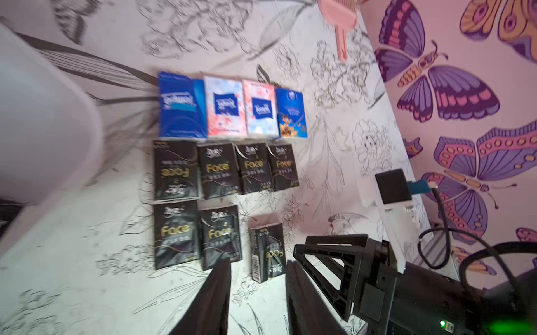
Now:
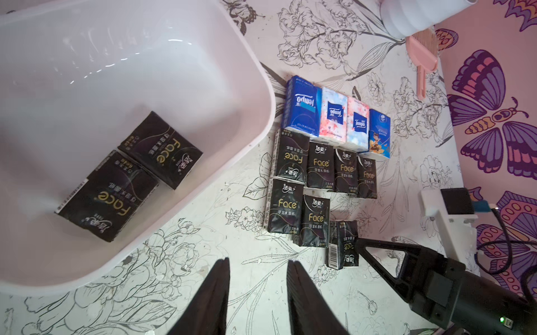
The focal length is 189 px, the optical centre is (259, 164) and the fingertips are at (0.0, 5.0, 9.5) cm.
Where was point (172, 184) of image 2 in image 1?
out of view
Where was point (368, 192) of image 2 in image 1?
[287, 181]
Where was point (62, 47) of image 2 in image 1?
out of view
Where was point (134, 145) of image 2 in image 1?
out of view
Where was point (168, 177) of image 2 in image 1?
out of view
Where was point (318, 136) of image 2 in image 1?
[207, 137]
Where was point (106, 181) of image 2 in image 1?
out of view
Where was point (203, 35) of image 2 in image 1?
out of view
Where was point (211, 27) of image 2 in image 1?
out of view
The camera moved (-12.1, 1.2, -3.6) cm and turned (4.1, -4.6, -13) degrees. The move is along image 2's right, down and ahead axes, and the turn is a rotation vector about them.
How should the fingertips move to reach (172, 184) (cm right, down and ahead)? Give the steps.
Match in image 1: out of view, so can't triangulate
Depth by eye ~ 18.6 cm
Right of the camera ~ -8.6 cm
Down from the camera ~ 1.8 cm
From the fingertips = (right, down, depth) - fingertips = (-8.6, 1.8, 18.6) - (0.0, 5.0, 9.5) = (-8.6, -3.2, 9.1) cm
Between the fingers? no
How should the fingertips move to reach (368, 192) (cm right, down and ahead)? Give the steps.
Match in image 1: (287, 181)
Lens distortion: small
Without the rotation = (287, 181) rotated by (-4.1, 4.6, 13) degrees = (297, 203)
Parallax in x = 297 - 368 = -71 px
Pixels from centre = 297 - 259 = 38 px
Depth = (focal length * move right - pixels from centre * move ahead) / parallax = (189 * (-12.1) - 38 * (-3.6)) / (-71) = (-2286.9 - (-136.8)) / (-71) = -2150.1 / (-71) = 30.3 cm
Right of the camera ~ 17.5 cm
Down from the camera ~ 4.2 cm
From the fingertips = (right, down, depth) - fingertips = (17.5, 4.2, 30.3) - (0.0, 5.0, 9.5) = (17.5, -0.8, 20.8) cm
Between the fingers? no
